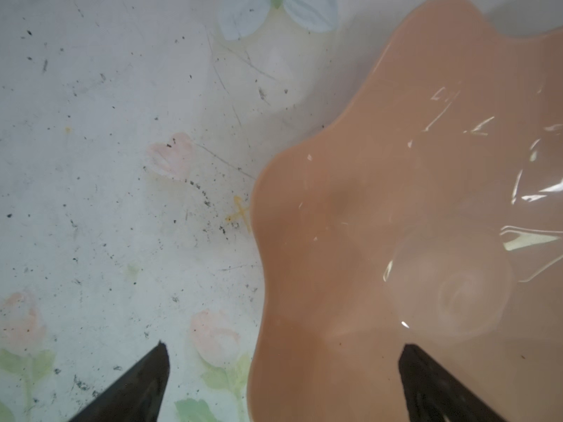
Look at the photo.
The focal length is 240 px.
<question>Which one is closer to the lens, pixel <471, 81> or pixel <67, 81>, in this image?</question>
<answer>Pixel <471, 81>.</answer>
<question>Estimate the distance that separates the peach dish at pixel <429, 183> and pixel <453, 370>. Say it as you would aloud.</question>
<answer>Twelve centimetres.</answer>
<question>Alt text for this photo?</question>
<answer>A glossy peach dish with a wavy rim sits on a worn, floral-patterned white surface, with dark gripper tips at the bottom edge.</answer>
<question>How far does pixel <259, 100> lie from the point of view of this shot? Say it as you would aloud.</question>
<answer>Seventeen centimetres.</answer>
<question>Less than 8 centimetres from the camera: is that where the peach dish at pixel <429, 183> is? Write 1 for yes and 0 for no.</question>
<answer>0</answer>
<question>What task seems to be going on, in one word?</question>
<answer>Grasping</answer>
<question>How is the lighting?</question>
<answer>Dim, with bright glossy reflections</answer>
